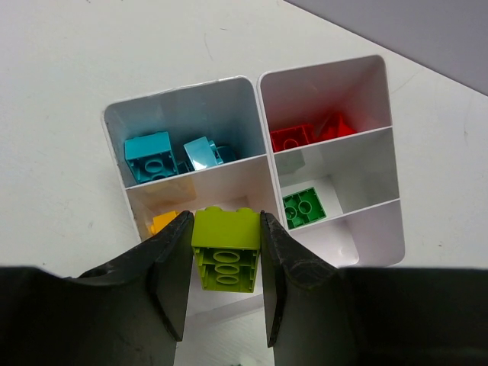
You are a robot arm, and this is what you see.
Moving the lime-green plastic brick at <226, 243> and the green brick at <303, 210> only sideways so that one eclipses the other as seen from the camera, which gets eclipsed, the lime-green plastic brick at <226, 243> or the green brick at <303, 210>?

the green brick

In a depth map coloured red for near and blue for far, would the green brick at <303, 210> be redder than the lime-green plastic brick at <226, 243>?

no

